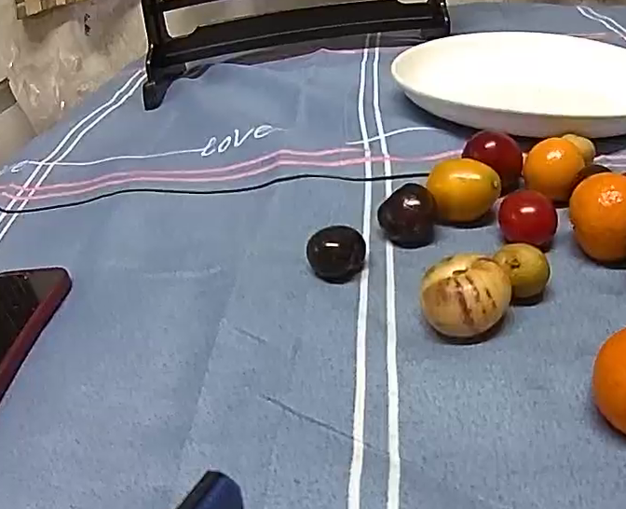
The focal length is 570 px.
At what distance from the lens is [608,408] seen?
0.574 feet

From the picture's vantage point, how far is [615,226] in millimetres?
249

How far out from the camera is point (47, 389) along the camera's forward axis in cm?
26.5

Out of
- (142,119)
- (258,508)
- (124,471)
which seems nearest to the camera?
(258,508)

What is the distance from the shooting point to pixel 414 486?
180 millimetres

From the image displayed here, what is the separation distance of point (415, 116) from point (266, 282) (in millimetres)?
220

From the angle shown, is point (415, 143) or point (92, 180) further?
point (92, 180)

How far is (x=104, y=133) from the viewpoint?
0.55 m

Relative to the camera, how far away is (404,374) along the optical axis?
227 mm

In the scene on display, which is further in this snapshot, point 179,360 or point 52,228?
point 52,228

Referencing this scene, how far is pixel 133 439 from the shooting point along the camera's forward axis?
0.744 ft

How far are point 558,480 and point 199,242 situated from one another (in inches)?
9.76

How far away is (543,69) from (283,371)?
42.9 centimetres

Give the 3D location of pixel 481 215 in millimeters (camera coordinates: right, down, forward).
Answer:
(94, -23, 313)

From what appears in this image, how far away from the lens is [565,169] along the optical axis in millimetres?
310

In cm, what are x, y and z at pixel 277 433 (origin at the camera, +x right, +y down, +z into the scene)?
(-1.6, 6.8, 21.3)

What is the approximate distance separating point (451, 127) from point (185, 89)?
0.33 meters

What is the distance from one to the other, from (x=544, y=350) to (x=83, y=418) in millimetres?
210

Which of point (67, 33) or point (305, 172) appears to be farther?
point (67, 33)

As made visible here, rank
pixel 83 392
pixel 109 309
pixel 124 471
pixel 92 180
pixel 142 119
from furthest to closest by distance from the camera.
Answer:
pixel 142 119 > pixel 92 180 > pixel 109 309 > pixel 83 392 > pixel 124 471

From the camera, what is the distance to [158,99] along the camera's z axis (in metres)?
0.61

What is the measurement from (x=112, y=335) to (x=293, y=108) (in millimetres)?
292

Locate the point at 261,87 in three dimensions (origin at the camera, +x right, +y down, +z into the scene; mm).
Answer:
(-59, -170, 572)
